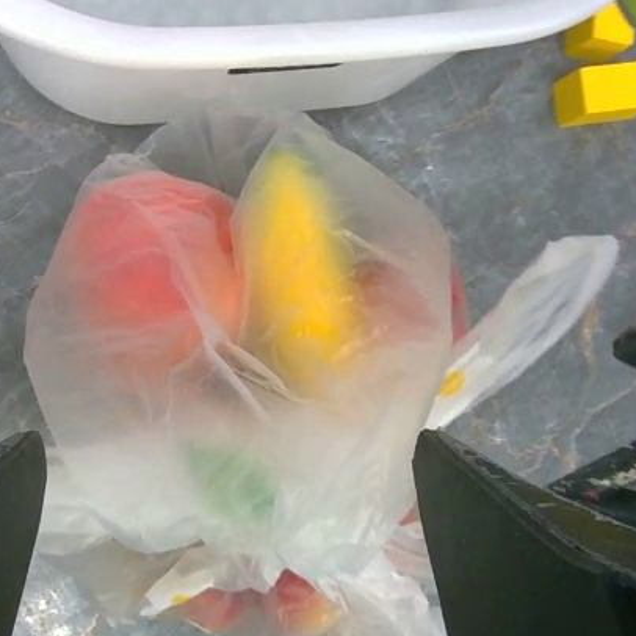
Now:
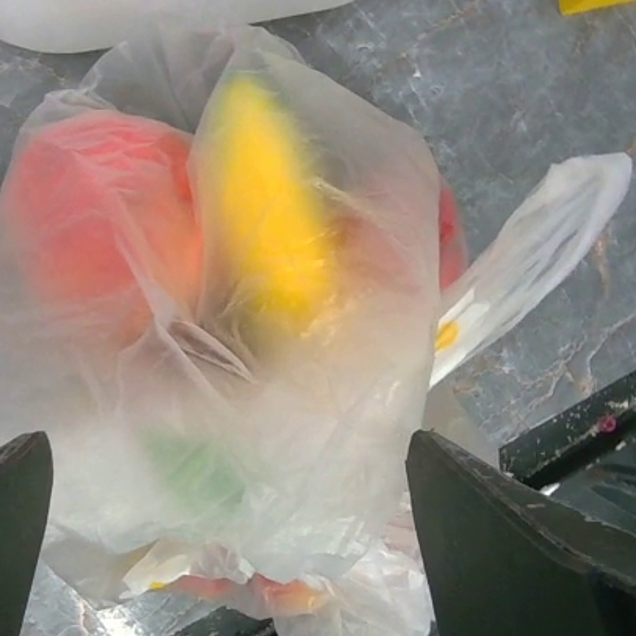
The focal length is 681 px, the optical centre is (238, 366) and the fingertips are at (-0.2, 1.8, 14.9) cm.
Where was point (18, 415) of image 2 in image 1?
[72, 421]
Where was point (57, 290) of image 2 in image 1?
[113, 315]
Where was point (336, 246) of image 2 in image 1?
[363, 285]
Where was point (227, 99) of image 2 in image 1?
[270, 165]
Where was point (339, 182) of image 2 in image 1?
[366, 235]
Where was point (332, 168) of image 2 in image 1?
[360, 224]
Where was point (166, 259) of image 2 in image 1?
[212, 293]
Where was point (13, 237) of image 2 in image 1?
[72, 270]
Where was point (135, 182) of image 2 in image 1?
[187, 229]
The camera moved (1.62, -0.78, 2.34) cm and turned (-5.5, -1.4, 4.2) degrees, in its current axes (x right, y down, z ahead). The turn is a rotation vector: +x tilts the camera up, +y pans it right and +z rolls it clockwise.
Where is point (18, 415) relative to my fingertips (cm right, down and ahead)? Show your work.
Same point in image 1: (72, 421)
Lens distortion: small
Without the rotation = (72, 421) rotated by (5.5, 1.4, -4.2) degrees = (92, 367)
Parallax in x = 92 - 18 = 74 px
Pixels from centre = 92 - 238 = -146 px
Depth = (focal length * move right - pixels from centre * move ahead) / parallax = (681 * 1.62 - (-146) * 2.34) / 74 = (1103.22 - (-341.64)) / 74 = 1444.86 / 74 = 19.5 cm
Right of the camera = (x - centre x) * depth / focal length = (18 - 238) * 19.5 / 681 = -6.3 cm
Down from the camera = (y - centre y) * depth / focal length = (415 - 366) * 19.5 / 681 = 1.4 cm
Offset = (right, down, depth) - fingertips = (-6.3, 1.4, 19.5) - (-0.2, 1.8, 14.9) = (-6.1, -0.4, 4.6) cm
Between the fingers? no
